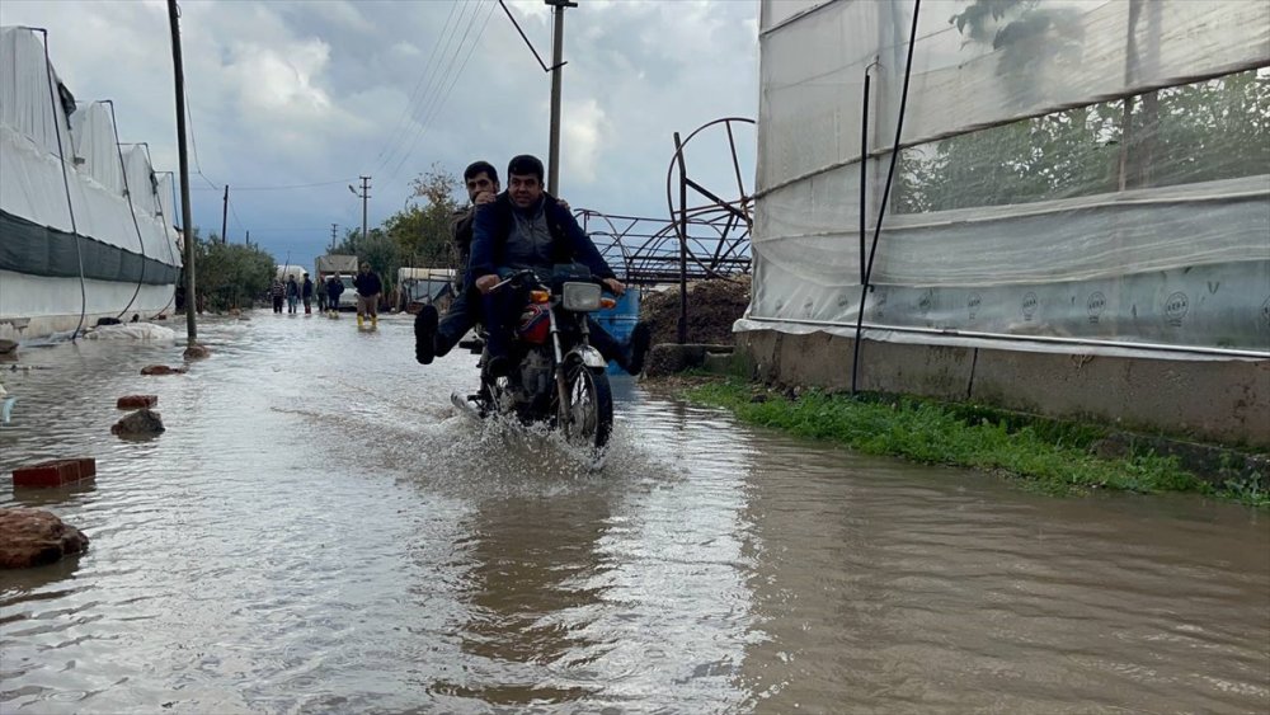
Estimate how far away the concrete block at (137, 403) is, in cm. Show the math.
Edges: (116, 404), (158, 399)
Real size ≈ 32.8 cm
Size in pixels = sqrt((158 - 116)^2 + (404 - 399)^2) = 42 px
Focal length ≈ 950 px
Distance = focal length * real size / size in pixels = 950 * 32.8 / 42 = 741.9 cm
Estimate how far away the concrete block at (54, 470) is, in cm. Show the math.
Edges: (12, 478), (96, 468)
Real size ≈ 39.9 cm
Size in pixels = sqrt((96 - 12)^2 + (478 - 468)^2) = 85 px
Distance = focal length * real size / size in pixels = 950 * 39.9 / 85 = 445.9 cm
